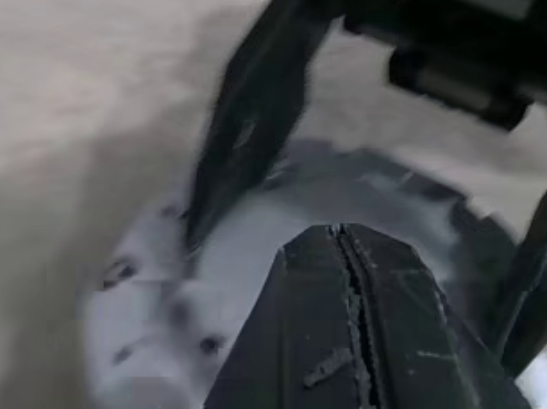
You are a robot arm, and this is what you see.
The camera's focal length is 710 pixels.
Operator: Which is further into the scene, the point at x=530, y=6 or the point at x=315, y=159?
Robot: the point at x=315, y=159
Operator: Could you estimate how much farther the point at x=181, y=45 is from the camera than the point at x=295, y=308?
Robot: 181mm
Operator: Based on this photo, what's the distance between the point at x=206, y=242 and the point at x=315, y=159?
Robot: 42mm
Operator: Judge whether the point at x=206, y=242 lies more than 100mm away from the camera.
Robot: yes
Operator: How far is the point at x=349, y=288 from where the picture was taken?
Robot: 75mm
